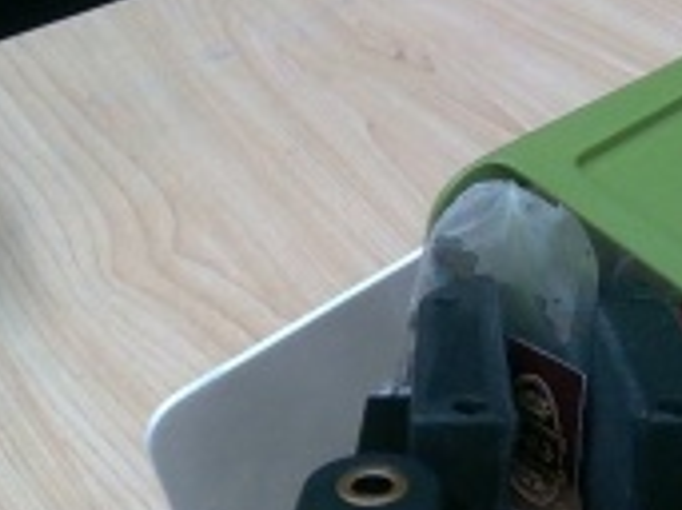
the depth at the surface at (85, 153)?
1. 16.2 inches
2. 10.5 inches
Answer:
1. 16.2 inches
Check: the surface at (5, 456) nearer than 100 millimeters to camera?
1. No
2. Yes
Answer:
1. No
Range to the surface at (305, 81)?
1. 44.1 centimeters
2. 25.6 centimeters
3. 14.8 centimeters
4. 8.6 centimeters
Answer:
1. 44.1 centimeters
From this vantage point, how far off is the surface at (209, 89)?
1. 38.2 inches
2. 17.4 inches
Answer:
2. 17.4 inches
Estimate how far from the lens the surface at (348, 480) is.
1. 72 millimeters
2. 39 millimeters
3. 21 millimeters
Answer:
1. 72 millimeters
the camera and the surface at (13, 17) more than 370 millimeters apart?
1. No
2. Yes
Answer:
2. Yes
